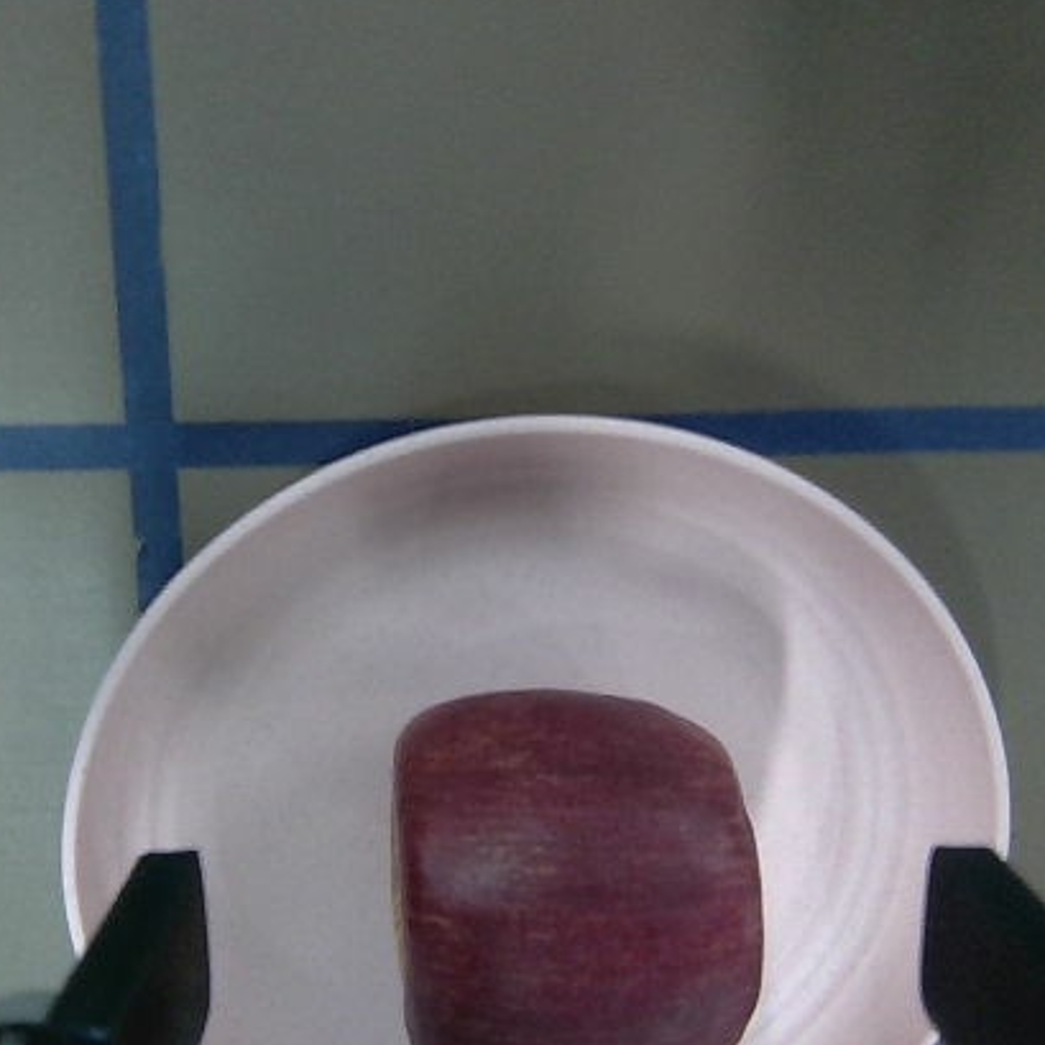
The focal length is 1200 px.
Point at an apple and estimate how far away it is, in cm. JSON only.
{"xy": [576, 877], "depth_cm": 19.6}
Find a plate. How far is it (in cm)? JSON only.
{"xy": [622, 558], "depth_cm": 25.1}
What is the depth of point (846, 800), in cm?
26.9
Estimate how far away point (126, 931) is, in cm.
12.3
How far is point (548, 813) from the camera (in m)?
0.20
